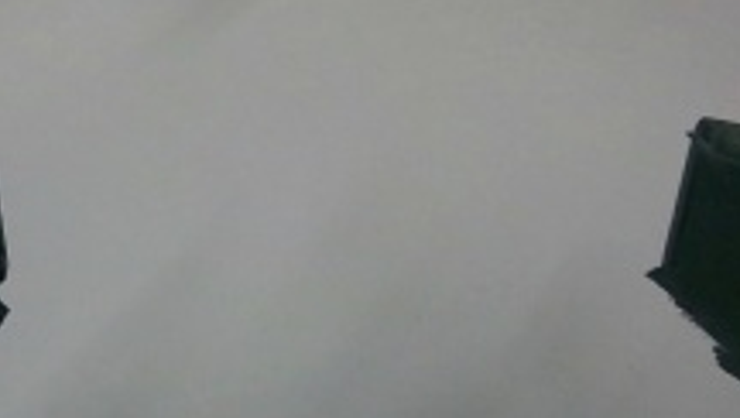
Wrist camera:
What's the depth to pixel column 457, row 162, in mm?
I'd estimate 185 millimeters.
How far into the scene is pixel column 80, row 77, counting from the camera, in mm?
Estimated at 226 millimeters.
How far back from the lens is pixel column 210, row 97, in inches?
Roughly 8.3 inches.
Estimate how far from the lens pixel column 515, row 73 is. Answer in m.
I'd estimate 0.204 meters.
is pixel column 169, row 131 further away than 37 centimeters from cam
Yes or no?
no
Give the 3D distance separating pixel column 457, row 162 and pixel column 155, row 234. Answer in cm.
Around 7.6 centimeters, point to point.
